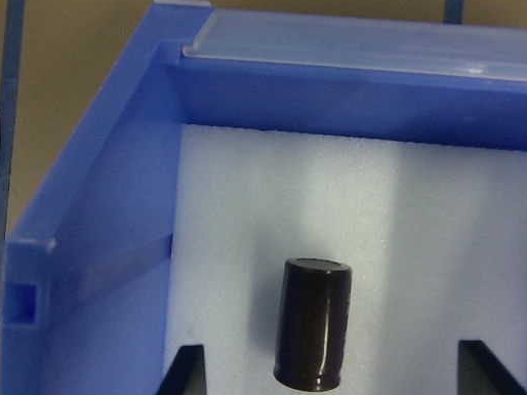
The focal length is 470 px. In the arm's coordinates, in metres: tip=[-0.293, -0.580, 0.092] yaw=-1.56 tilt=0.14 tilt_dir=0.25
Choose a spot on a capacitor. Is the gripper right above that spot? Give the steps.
Capacitor: pixel (315, 323)
Spot straight below the gripper: (326, 332)
Offset right in the picture ~ -0.005 m
Offset up in the picture ~ 0.004 m
Picture right, in the arm's axes = (cos(yaw), sin(yaw)) = (cos(-1.56), sin(-1.56)) = (0.011, -1.000)
Picture up, in the arm's axes = (-sin(yaw), cos(yaw)) = (1.000, 0.011)
Move = offset right * picture right + offset up * picture up = -0.005 * (0.011, -1.000) + 0.004 * (1.000, 0.011) = (0.004, 0.005) m
New position = tip + move = (-0.293, -0.580) + (0.004, 0.005) = (-0.289, -0.575) m
Distance to move = sqrt(0.004**2 + 0.005**2) = 0.006 m
Lined up (within 0.02 m)? 0.006 < 0.02, so yes
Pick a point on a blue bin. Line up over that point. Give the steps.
Blue bin: pixel (87, 245)
Spot straight below the gripper: (326, 332)
Offset right in the picture ~ -0.076 m
Offset up in the picture ~ 0.040 m
Picture right, in the arm's axes = (cos(yaw), sin(yaw)) = (cos(-1.56), sin(-1.56)) = (0.011, -1.000)
Picture up, in the arm's axes = (-sin(yaw), cos(yaw)) = (1.000, 0.011)
Move = offset right * picture right + offset up * picture up = -0.076 * (0.011, -1.000) + 0.040 * (1.000, 0.011) = (0.039, 0.076) m
New position = tip + move = (-0.293, -0.580) + (0.039, 0.076) = (-0.254, -0.504) m
Distance to move = sqrt(0.039**2 + 0.076**2) = 0.085 m
Lined up to begin with (within 0.02 m)? 0.085 >= 0.02, so no
